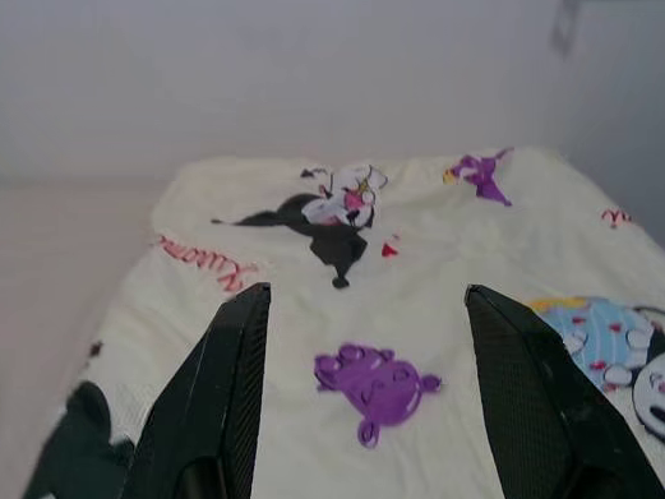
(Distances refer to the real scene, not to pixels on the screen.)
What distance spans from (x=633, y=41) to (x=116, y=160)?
0.851m

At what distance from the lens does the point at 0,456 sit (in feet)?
1.451

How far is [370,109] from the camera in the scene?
32.70 inches

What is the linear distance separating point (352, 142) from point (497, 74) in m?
0.249

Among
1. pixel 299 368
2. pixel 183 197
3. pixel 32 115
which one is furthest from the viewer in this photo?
pixel 32 115

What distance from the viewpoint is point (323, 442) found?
0.410 m

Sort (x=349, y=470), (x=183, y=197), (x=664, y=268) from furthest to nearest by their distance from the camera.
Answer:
(x=183, y=197), (x=664, y=268), (x=349, y=470)

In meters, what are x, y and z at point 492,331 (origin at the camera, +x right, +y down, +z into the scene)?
(0.030, 0.015, 0.099)

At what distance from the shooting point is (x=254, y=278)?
1.880ft

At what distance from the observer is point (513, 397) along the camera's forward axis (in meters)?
0.087

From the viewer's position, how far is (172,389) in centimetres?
7.6

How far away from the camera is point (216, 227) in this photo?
0.654m

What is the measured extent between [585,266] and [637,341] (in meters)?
0.126

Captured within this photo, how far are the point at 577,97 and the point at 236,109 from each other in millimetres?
548

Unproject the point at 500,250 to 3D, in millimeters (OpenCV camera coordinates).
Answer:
(201, 1, 626)

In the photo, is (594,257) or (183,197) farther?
(183,197)

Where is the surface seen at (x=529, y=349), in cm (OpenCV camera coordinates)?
(3.1, 1.6, 8.3)

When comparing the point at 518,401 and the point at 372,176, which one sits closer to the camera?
the point at 518,401

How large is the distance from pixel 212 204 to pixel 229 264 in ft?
0.493

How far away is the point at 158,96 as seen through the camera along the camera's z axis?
0.811 metres

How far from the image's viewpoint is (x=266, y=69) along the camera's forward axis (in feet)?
2.622

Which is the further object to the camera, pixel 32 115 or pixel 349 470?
pixel 32 115

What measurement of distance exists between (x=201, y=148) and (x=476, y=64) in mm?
462
